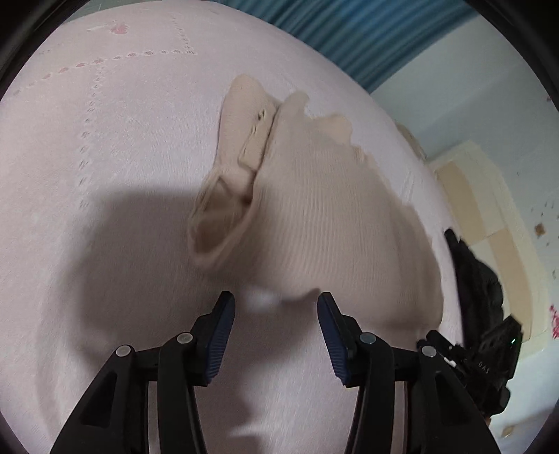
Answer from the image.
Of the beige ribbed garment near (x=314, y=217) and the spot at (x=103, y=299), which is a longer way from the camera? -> The beige ribbed garment near (x=314, y=217)
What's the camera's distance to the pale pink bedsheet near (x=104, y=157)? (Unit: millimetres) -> 104mm
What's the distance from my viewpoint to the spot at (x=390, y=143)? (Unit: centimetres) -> 63.6cm
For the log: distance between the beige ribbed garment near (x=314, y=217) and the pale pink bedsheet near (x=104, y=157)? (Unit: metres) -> 0.163m
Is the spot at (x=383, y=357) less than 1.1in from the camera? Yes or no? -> No
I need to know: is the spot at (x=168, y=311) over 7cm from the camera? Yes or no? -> Yes
